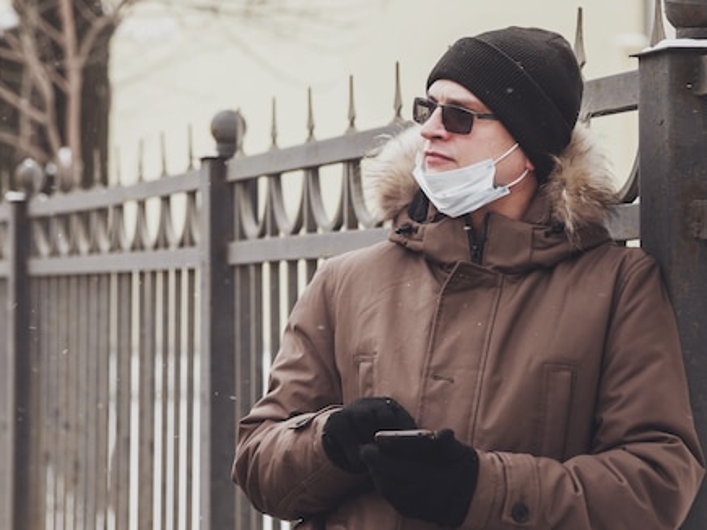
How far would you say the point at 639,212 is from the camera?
6169 millimetres

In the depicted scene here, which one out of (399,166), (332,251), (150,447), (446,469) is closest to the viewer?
(446,469)

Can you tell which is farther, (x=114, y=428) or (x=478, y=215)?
(x=114, y=428)

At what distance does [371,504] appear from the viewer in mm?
5727

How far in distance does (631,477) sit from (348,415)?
0.51 m

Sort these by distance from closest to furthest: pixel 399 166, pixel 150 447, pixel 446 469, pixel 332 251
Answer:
pixel 446 469
pixel 399 166
pixel 332 251
pixel 150 447

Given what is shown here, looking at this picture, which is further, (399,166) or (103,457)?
(103,457)

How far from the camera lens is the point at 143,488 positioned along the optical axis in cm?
1116

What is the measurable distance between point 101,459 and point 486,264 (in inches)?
254

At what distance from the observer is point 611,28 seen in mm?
47662

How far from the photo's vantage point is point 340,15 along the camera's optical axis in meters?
44.5

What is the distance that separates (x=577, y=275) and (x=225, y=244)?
14.5ft

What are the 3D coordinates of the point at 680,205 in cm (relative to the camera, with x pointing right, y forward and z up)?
(57, 589, 10)

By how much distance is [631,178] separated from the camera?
6.29 meters

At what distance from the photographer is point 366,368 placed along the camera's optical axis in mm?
5774

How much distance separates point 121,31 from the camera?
41.4m

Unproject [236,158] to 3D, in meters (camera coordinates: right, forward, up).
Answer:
(-0.34, 9.89, 0.31)

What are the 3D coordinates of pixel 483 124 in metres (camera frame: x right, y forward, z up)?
(0.23, 5.85, 0.25)

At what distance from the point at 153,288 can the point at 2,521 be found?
154 inches

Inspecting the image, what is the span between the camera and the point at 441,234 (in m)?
5.74

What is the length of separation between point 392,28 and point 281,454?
3989 centimetres

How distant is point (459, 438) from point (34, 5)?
2286 centimetres
